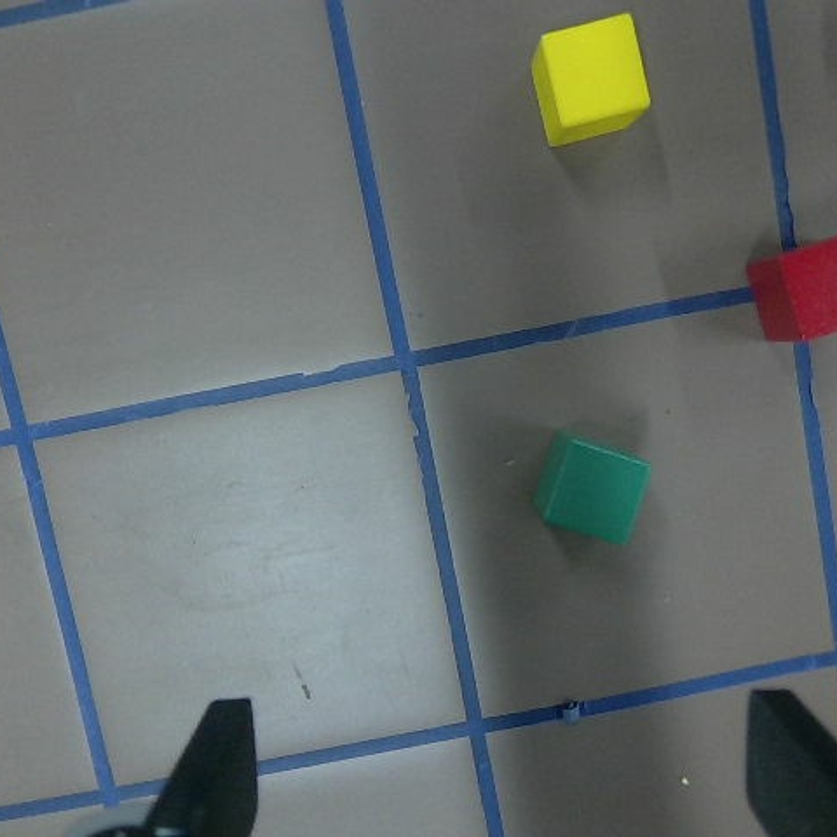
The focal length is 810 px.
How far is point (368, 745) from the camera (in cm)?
51.4
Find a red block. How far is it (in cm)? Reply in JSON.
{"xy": [813, 292], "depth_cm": 44.1}
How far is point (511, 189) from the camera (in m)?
0.478
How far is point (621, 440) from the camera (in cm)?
49.6
